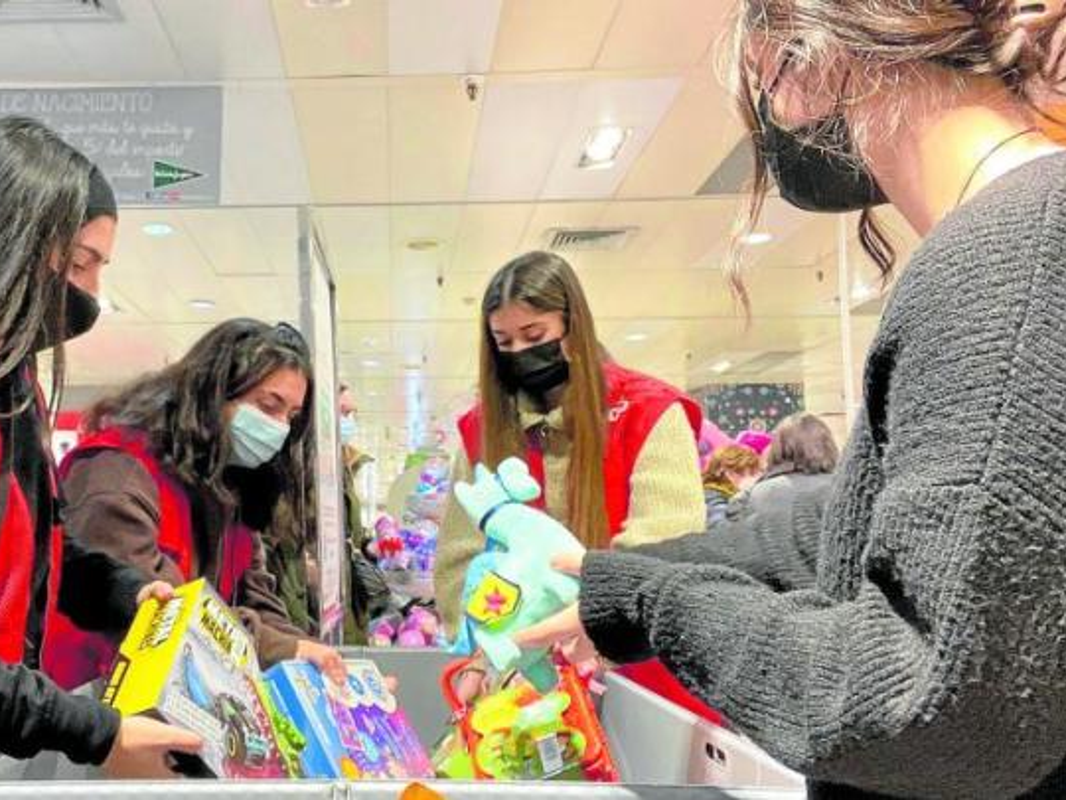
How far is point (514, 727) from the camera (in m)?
1.05
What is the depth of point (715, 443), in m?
4.73
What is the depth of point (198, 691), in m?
0.98
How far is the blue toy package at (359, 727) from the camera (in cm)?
116.0
